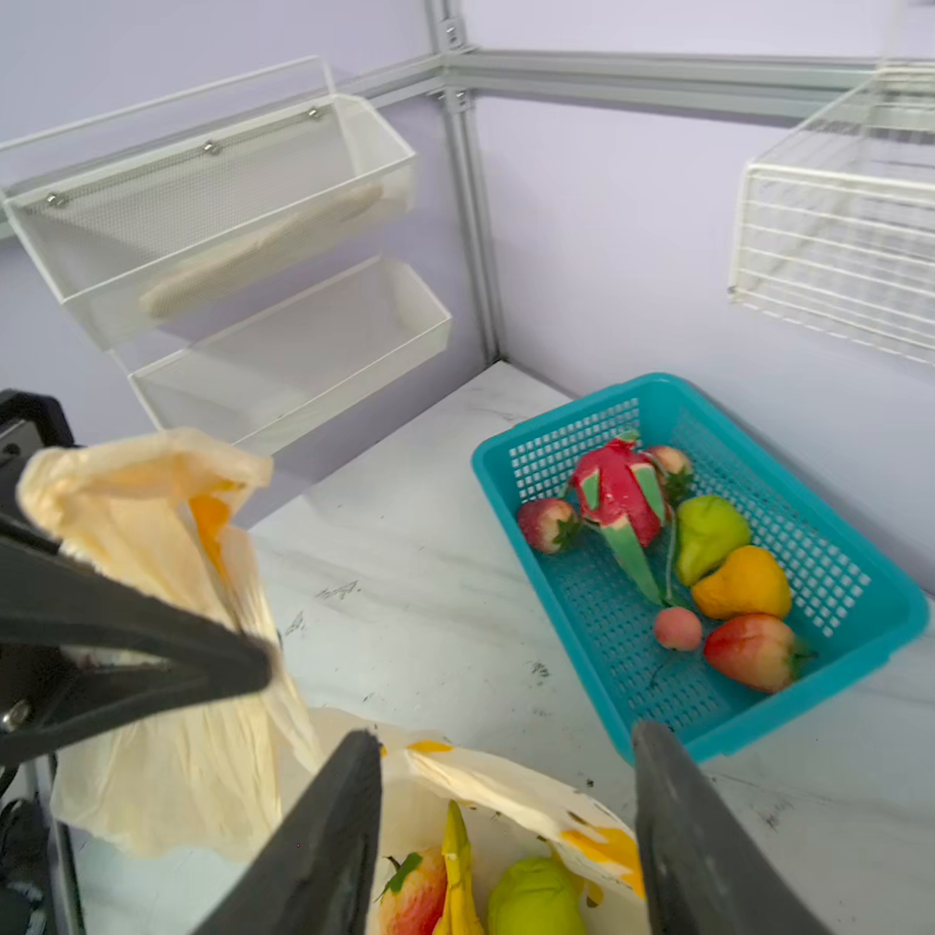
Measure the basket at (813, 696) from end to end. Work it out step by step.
Physical size ≈ 36.1 cm
Edge pixels: (622, 384), (793, 717)
Size in the image = √((793 - 622)² + (717 - 384)²) = 374 px
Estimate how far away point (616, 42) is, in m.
0.48
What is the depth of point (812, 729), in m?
0.44
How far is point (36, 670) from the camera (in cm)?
13.5
